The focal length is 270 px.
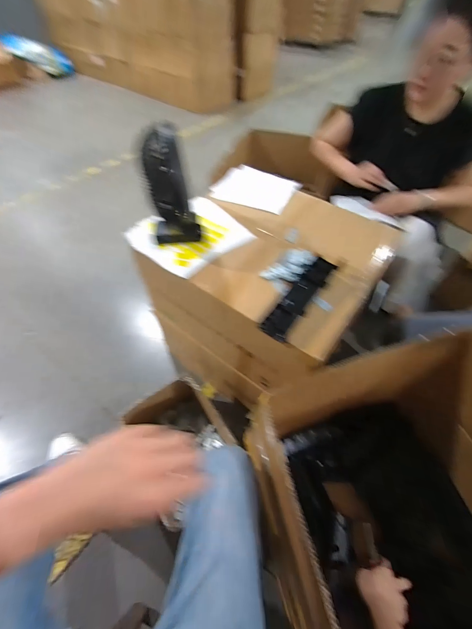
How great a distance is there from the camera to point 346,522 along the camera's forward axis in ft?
2.379

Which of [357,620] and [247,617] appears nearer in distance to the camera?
[247,617]

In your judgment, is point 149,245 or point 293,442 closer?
point 149,245

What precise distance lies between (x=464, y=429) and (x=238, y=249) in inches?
29.38

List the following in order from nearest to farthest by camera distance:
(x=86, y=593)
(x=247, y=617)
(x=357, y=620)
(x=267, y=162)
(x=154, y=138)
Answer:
(x=247, y=617) → (x=154, y=138) → (x=357, y=620) → (x=86, y=593) → (x=267, y=162)

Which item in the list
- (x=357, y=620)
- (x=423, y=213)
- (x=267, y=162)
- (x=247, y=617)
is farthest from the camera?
(x=267, y=162)

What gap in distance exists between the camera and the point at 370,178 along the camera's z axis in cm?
96.4

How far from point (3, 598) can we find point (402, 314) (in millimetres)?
1239

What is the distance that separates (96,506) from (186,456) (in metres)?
0.077

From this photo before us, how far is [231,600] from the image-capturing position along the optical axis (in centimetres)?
36.4

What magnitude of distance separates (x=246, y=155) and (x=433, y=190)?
0.849 meters

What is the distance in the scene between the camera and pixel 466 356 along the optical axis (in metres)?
0.641

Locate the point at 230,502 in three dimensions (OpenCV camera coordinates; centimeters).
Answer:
(-0.9, 29.7, 43.4)

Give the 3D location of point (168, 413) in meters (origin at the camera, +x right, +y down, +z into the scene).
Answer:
(-0.228, 0.333, 0.923)

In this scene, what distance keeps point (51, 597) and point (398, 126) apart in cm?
167.4

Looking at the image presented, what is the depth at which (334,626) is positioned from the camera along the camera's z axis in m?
0.318

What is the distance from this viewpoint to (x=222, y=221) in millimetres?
755

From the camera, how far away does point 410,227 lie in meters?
0.934

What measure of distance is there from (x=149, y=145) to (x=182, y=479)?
0.570 metres

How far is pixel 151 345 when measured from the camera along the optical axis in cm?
160.2

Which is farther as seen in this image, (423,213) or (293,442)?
(423,213)

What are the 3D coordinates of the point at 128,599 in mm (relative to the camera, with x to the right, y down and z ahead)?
(-268, 714, 687)

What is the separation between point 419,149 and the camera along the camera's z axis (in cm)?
90.5
